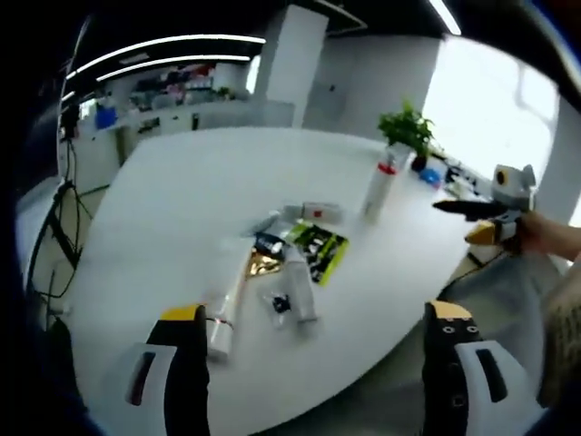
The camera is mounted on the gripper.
Q1. Which side edge of the image is the green plant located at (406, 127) not nearer to than the bottle located at (297, 272), left or right? Format: JSON
A1. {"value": "left"}

Q2. From the camera's view, would pushing the bottle located at (297, 272) on its left side make it slide toward the green plant? Format: JSON
A2. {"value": "yes"}

Q3. If two balls were rolled at equal speed straight from the camera, one to the green plant and one to the white squeeze tube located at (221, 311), which object would be hit first, the white squeeze tube or the green plant? Format: JSON
A3. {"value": "the white squeeze tube"}

Q4. Which is safer from a crop that removes the bottom part of the photo, the green plant or the bottle located at (297, 272)? Format: JSON
A4. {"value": "the green plant"}

Q5. Of the statements the green plant is nearer or the bottle located at (297, 272) is nearer, regarding closeness to the lens, which one is an error? Format: JSON
A5. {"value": "the green plant is nearer"}

